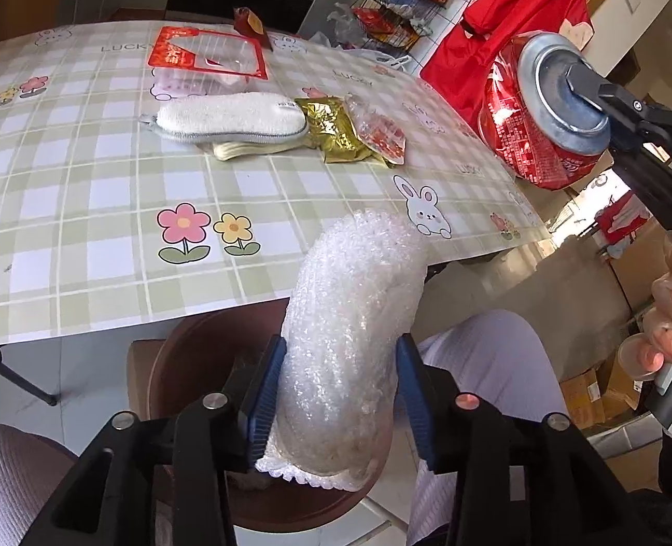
depth from camera for pixel (351, 29)
No need to be exact.
The camera sees pixel (351, 29) at a depth of 133 cm.

Looking at this photo, is pixel (149, 273) farther from the camera than pixel (234, 156)?
No.

Where along the depth axis is pixel (182, 370), counting from the camera? No need to be exact.
The distance between the lens and pixel (182, 370) is 29 cm.

Please determine whether pixel (585, 247) is closer to the camera than pixel (237, 41).
No.

Depth to pixel (324, 209), please. No need to be exact.
The camera is separated from pixel (324, 209) by 30 cm.

Could you tell me how far apart pixel (234, 156) and pixel (585, 247) really are? No need to be exact.
The real-world distance between pixel (234, 156) and pixel (585, 247) is approximately 395 cm.

